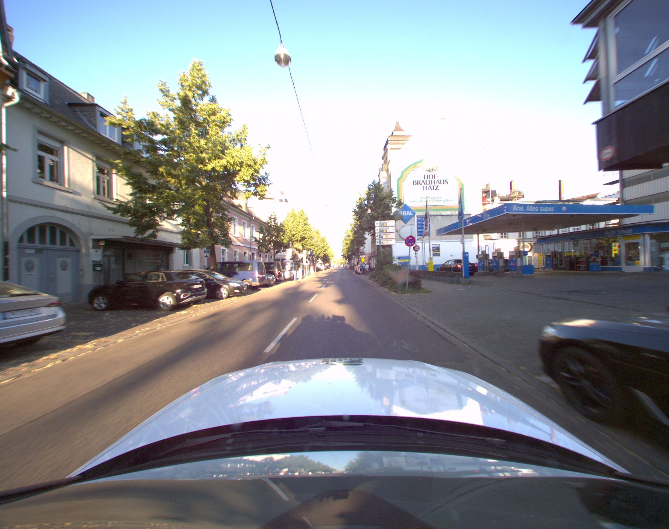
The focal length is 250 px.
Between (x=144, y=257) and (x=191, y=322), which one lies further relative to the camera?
(x=144, y=257)

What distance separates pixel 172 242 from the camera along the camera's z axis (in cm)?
1618

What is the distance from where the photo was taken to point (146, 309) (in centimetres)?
950

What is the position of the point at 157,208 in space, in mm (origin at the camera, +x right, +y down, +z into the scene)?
(-9123, -2711, 12577)

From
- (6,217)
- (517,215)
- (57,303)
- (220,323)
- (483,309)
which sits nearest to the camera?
(57,303)

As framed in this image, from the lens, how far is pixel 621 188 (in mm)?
24145

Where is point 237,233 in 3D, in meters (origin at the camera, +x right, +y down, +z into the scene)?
(-12.28, -3.48, 30.12)

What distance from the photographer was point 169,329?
6568 mm

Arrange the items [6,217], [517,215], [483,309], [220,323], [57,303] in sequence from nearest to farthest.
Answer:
1. [57,303]
2. [220,323]
3. [483,309]
4. [6,217]
5. [517,215]

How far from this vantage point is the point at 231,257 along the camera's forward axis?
28255 millimetres

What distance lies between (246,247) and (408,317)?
96.3 feet

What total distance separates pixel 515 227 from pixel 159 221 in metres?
26.4

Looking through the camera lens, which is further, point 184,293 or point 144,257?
point 144,257

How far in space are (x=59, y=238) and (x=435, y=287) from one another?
18.5 meters

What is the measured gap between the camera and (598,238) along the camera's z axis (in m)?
22.2

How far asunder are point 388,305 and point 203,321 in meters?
6.10

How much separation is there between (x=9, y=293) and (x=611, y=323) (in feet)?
29.3

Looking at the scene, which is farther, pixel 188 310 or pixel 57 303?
pixel 188 310

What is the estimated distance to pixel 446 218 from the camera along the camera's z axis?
35.4 meters

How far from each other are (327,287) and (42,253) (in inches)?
534

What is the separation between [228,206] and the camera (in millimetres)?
13656

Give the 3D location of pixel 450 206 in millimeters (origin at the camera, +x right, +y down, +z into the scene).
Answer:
(15728, -7958, 35534)

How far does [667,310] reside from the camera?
2449 millimetres
